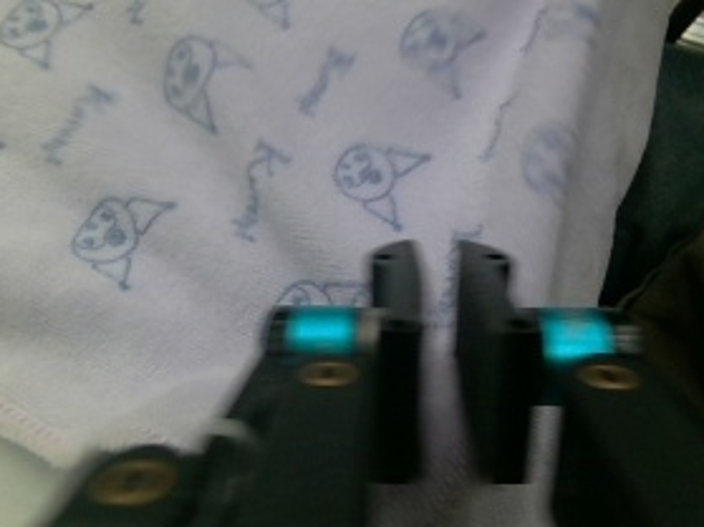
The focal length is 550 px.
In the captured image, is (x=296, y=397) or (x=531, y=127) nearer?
(x=296, y=397)

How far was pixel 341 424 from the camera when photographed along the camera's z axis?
0.204 feet

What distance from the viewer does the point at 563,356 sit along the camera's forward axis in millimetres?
76

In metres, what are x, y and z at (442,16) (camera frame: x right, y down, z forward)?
(0.031, -0.085, 0.186)

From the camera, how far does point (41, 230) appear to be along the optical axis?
14.2 cm

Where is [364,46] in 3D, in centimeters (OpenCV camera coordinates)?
(0.4, -7.2, 18.2)

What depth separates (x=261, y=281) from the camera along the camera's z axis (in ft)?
0.46

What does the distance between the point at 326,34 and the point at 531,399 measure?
0.478ft

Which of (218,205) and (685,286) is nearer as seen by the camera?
(218,205)

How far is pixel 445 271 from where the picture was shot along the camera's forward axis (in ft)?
0.46

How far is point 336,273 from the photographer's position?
0.14 metres

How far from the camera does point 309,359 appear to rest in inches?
2.93

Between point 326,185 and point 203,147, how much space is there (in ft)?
0.13

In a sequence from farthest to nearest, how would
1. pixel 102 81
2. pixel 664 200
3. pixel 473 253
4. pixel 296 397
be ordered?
pixel 664 200, pixel 102 81, pixel 473 253, pixel 296 397

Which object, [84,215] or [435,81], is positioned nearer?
[84,215]

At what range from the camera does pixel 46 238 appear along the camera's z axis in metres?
0.14

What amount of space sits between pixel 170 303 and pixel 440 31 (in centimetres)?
12.6

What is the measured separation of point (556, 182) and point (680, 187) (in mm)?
160

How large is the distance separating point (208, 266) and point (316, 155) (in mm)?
50

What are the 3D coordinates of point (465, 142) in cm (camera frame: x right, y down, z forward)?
(3.5, -3.8, 16.8)

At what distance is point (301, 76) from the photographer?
0.584 ft

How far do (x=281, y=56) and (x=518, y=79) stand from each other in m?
0.08

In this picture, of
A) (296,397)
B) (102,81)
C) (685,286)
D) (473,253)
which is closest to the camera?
(296,397)
